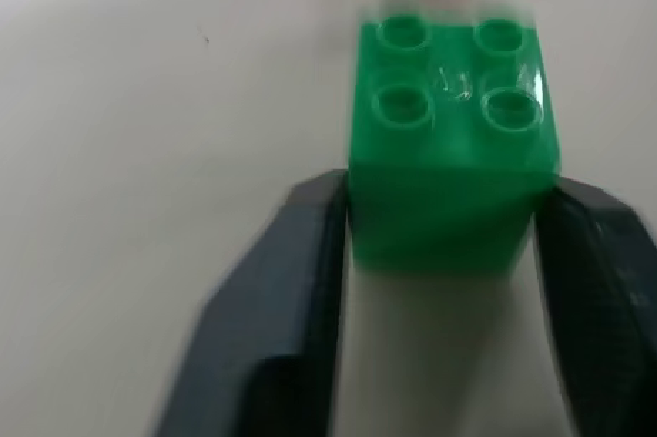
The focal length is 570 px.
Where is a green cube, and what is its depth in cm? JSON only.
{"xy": [453, 164], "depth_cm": 8.6}
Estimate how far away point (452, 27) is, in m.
0.105
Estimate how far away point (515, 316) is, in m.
0.095
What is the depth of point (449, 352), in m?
0.093
